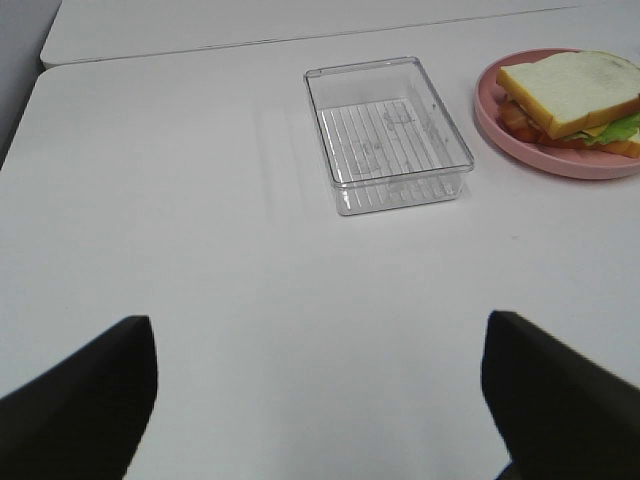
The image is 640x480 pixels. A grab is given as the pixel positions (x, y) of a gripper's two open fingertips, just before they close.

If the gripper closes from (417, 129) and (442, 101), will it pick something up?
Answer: Yes

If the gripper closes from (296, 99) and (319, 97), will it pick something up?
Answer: No

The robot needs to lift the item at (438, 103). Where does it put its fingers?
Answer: [[307, 147], [332, 144]]

